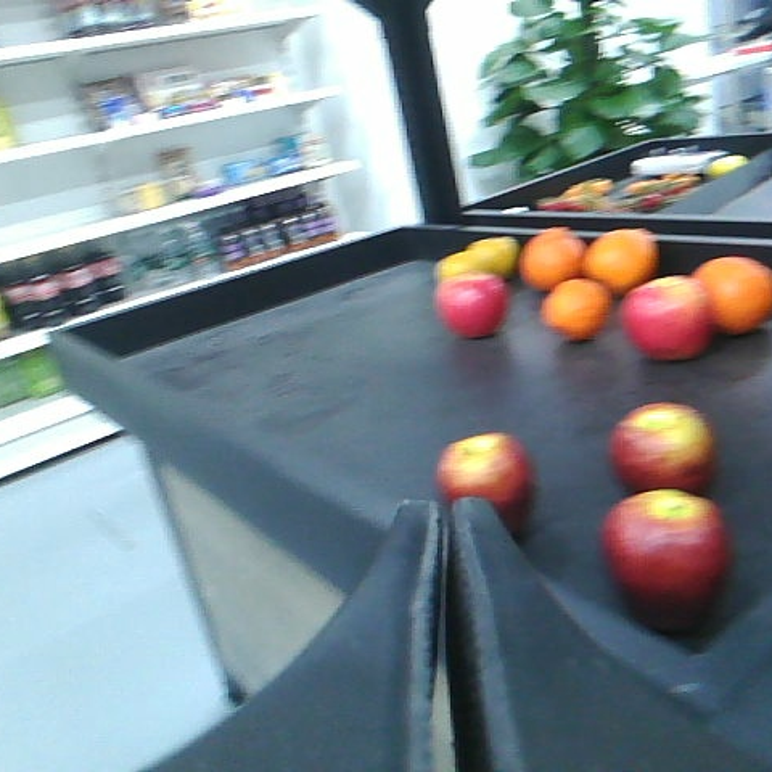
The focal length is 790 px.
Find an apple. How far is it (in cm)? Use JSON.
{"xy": [665, 539], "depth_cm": 47.6}
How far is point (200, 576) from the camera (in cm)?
132.4
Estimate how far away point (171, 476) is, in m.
1.228
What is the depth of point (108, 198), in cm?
304.5
